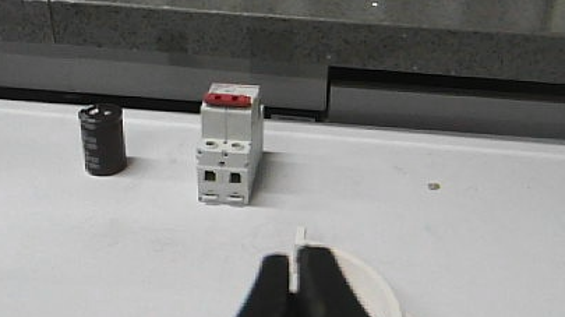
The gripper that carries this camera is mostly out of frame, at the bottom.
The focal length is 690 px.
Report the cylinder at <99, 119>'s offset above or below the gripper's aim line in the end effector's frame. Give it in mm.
down: 103 millimetres
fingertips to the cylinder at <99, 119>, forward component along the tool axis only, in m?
about 0.361 metres
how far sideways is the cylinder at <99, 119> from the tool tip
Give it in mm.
left: 144 millimetres
